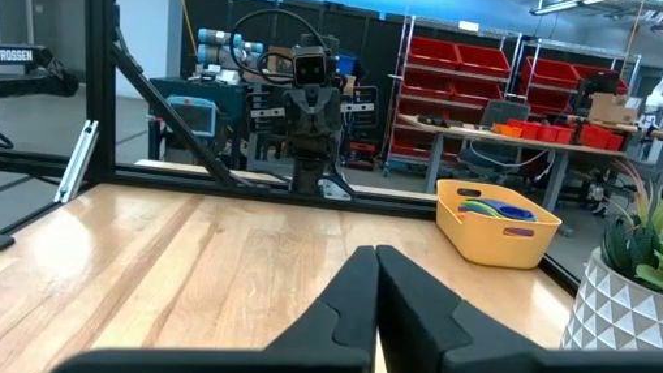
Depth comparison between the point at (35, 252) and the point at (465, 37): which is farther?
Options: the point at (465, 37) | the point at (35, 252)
the point at (465, 37)
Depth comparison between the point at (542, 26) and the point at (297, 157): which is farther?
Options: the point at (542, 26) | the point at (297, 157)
the point at (542, 26)
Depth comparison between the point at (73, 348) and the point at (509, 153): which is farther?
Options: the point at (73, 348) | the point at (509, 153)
the point at (509, 153)
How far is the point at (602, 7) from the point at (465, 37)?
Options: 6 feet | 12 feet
6 feet
